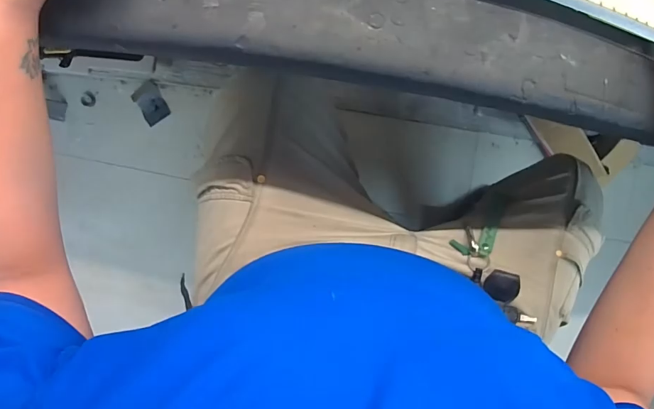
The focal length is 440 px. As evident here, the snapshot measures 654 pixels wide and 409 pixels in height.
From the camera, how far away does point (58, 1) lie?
0.912 ft

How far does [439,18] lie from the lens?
0.30 meters

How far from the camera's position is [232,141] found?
504 mm

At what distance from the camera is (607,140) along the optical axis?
2.909 ft

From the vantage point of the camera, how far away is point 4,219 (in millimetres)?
245

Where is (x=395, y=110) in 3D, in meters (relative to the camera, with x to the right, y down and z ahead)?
(0.158, -0.213, 0.977)

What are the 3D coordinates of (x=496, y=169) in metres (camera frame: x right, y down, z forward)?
(0.442, -0.082, 1.072)

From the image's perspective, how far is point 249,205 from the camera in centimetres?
49.6

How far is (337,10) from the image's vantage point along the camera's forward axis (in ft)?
0.96

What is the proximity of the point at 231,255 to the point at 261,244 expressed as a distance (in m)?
0.04

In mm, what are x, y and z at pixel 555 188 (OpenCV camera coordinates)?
(330, -14, 567)

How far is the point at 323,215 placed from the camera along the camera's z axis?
20.02 inches

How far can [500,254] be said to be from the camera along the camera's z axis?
53.0 centimetres
